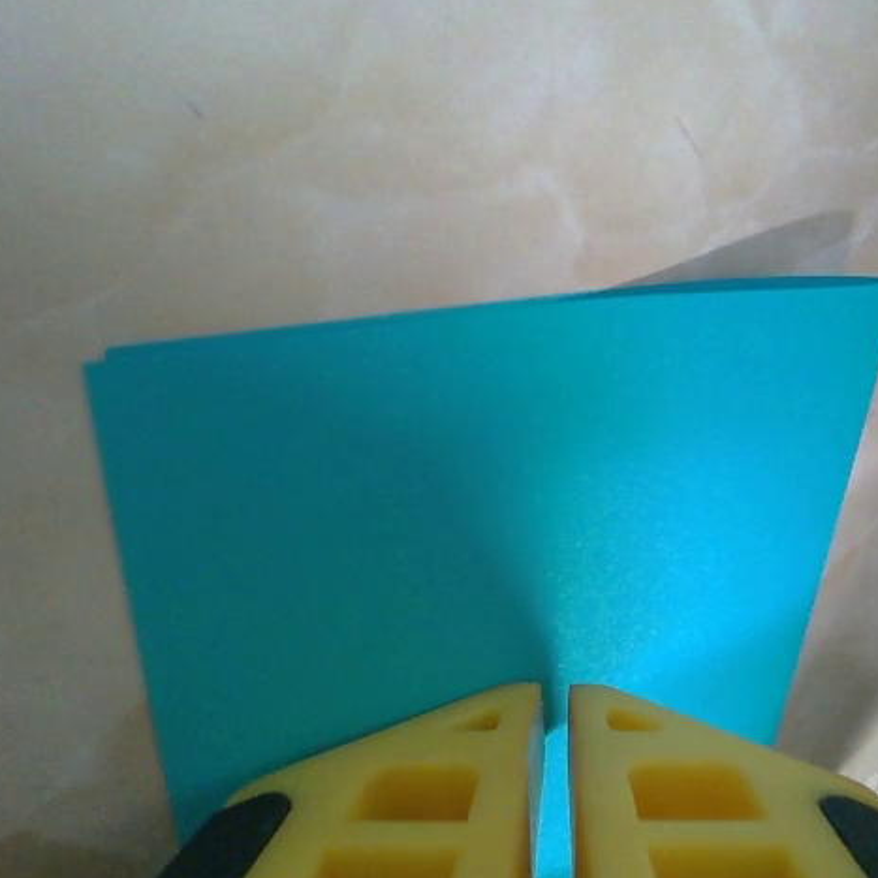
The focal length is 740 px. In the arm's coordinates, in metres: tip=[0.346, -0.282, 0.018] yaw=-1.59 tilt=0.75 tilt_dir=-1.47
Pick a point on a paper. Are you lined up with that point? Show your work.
Paper: pixel (401, 514)
Going straight down, the gripper lands at: (540, 710)
Offset right in the picture ≈ -0.019 m
Offset up in the picture ≈ 0.036 m
Picture right, in the arm's axes = (cos(yaw), sin(yaw)) = (cos(-1.59), sin(-1.59)) = (-0.019, -1.000)
Picture up, in the arm's axes = (-sin(yaw), cos(yaw)) = (1.000, -0.019)
Move = offset right · picture right + offset up · picture up = -0.019 · (-0.019, -1.000) + 0.036 · (1.000, -0.019) = (0.036, 0.018) m
Target = tip + move = (0.346, -0.282) + (0.036, 0.018) = (0.382, -0.264) m
Distance to move = √(0.036² + 0.018²) = 0.040 m
Lined up (within 0.02 m)? 0.040 ≥ 0.02, so no
